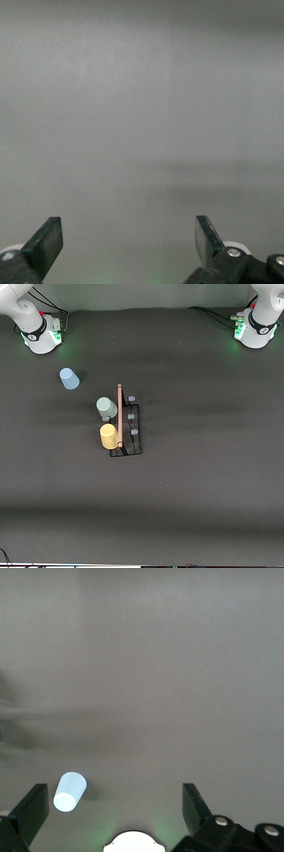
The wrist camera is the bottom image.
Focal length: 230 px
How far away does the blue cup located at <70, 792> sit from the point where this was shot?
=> 57.6 cm
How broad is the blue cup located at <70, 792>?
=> 6.6 cm
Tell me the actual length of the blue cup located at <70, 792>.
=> 10.3 cm
